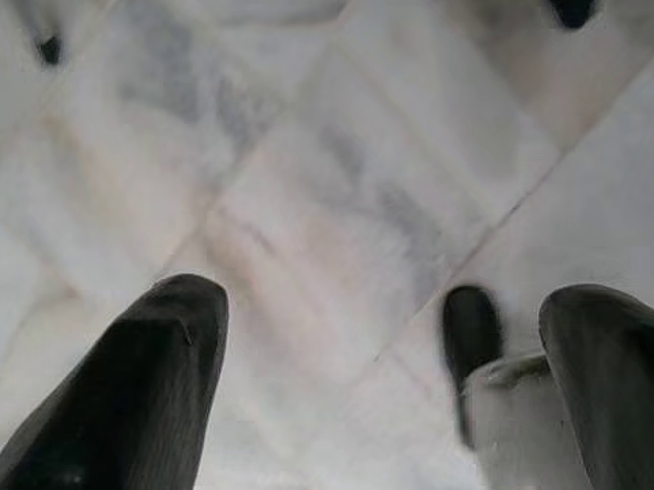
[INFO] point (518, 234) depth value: 24.8 in
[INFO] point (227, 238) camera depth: 27.4 in
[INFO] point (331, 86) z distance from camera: 26.5 in
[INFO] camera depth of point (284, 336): 26.9 in
